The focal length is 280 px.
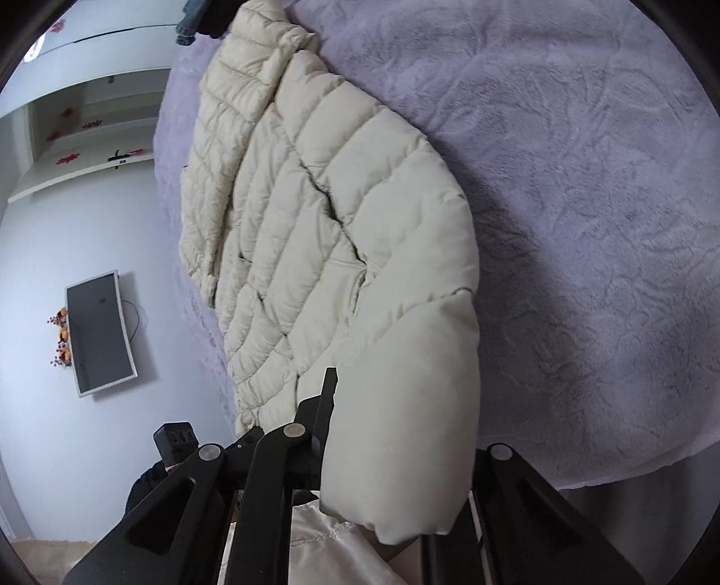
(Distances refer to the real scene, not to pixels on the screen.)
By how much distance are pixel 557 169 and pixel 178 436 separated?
51.4cm

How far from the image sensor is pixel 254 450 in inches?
3.07

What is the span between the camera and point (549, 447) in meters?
0.11

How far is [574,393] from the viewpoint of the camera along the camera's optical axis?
0.321ft

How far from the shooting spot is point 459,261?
0.08 m

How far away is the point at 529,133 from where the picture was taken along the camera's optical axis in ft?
0.28

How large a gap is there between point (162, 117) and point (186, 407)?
146.3 centimetres

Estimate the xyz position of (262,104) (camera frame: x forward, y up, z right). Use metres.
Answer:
(0.173, 0.165, -0.074)

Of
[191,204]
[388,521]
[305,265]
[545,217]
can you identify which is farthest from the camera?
[191,204]

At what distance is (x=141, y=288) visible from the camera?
1313 mm

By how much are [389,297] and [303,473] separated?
0.06m

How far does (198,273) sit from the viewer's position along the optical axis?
419 mm

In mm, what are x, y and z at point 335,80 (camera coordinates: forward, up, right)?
(125, 135, -10)

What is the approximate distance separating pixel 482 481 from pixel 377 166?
0.13 metres

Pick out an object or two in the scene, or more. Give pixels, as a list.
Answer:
- wall screen (99, 333)
- lavender fleece bedspread (585, 180)

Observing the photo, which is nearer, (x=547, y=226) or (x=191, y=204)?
(x=547, y=226)

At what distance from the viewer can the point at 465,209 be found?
8.9 cm
